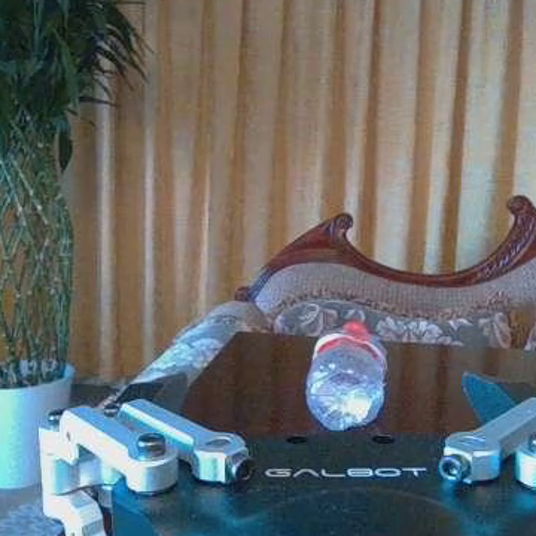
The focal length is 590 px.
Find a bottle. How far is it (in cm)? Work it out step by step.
Position in the image: (349, 367)
Opposite edges: (308, 372), (385, 379)
Span in the image = √((385 − 308)² + (379 − 372)²) = 77 px
True span ≈ 6.5 cm
Distance = focal length × true span / span in the image = 590 × 6.5 / 77 = 49.8 cm
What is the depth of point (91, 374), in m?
2.65
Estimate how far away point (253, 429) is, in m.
0.48
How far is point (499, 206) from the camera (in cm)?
235.6
